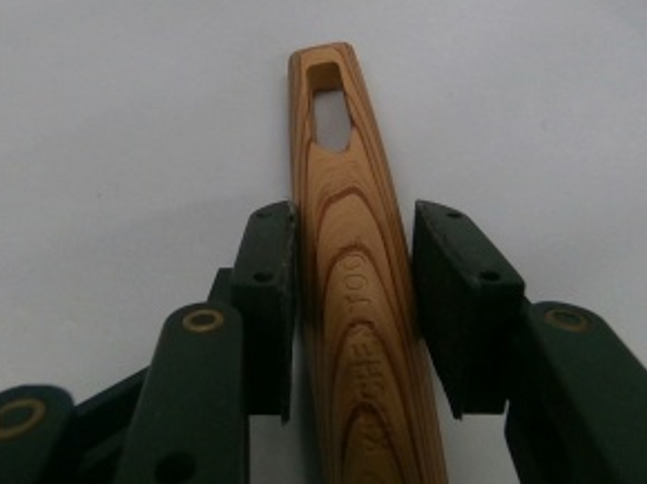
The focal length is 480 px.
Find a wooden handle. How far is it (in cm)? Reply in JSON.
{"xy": [378, 420], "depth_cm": 7.6}
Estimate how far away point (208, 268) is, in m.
0.10
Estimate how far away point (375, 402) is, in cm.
7.7
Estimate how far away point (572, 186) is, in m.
0.11
